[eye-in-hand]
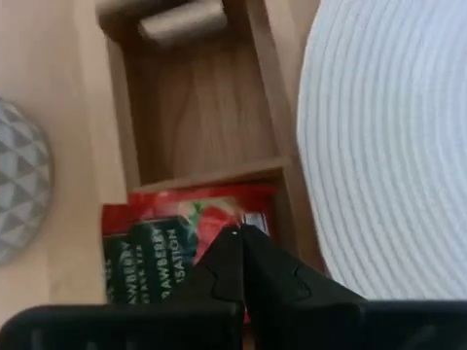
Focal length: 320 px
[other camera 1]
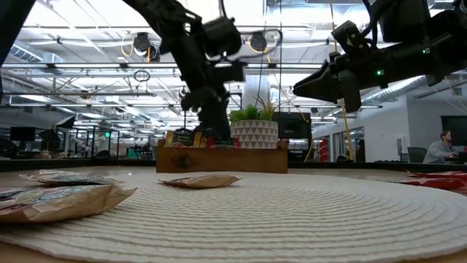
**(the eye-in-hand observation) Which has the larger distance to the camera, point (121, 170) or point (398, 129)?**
point (121, 170)

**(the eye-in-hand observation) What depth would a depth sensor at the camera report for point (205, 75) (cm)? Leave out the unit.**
18.7

